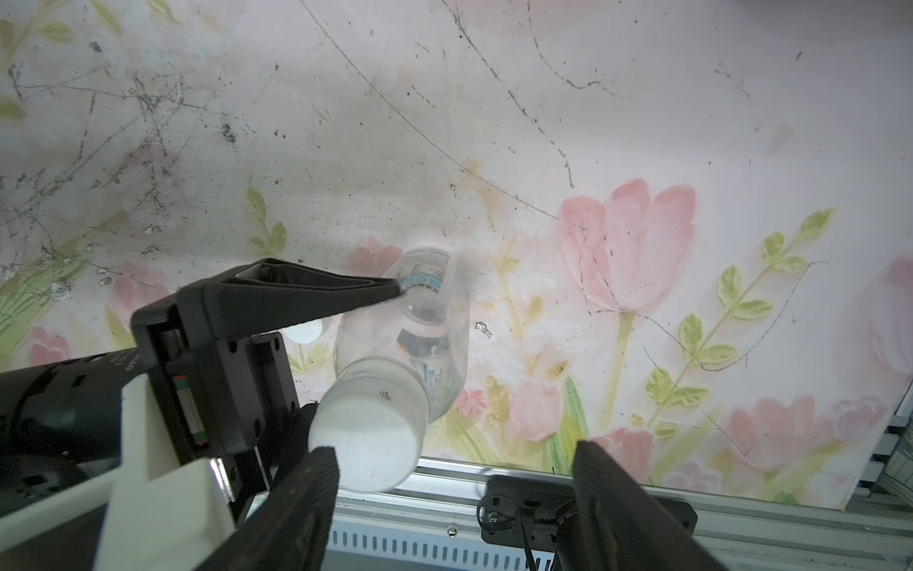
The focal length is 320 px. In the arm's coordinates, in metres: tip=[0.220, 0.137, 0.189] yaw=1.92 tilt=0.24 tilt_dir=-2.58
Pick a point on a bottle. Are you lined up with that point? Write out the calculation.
Bottle: at (401, 351)
Where the gripper would land: (465, 290)
Offset right in the image ≈ -0.025 m
Offset up in the image ≈ 0.013 m (as if seen from straight overhead; perspective puts the point's pixel below the landing spot)
Image right, in the arm's axes = (cos(yaw), sin(yaw)) = (cos(1.92), sin(1.92)) = (-0.342, 0.940)
Image up, in the arm's axes = (-sin(yaw), cos(yaw)) = (-0.940, -0.342)
Move = offset right * image right + offset up * image up = -0.025 * (-0.342, 0.940) + 0.013 * (-0.940, -0.342) = (-0.004, -0.028) m
Target = tip + move = (0.220, 0.137) + (-0.004, -0.028) = (0.216, 0.109) m
Distance to move = sqrt((-0.004)^2 + (-0.028)^2) = 0.028 m
Lined up (within 0.02 m)? 0.028 >= 0.02, so no
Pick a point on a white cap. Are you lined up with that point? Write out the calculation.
White cap: at (372, 409)
Where the gripper would land: (465, 290)
Offset right in the image ≈ -0.028 m
Offset up in the image ≈ 0.007 m (as if seen from straight overhead; perspective puts the point's pixel below the landing spot)
Image right, in the arm's axes = (cos(yaw), sin(yaw)) = (cos(1.92), sin(1.92)) = (-0.342, 0.940)
Image up, in the arm's axes = (-sin(yaw), cos(yaw)) = (-0.940, -0.342)
Move = offset right * image right + offset up * image up = -0.028 * (-0.342, 0.940) + 0.007 * (-0.940, -0.342) = (0.003, -0.029) m
Target = tip + move = (0.220, 0.137) + (0.003, -0.029) = (0.223, 0.108) m
Distance to move = sqrt(0.003^2 + (-0.029)^2) = 0.029 m
Lined up (within 0.02 m)? 0.029 >= 0.02, so no
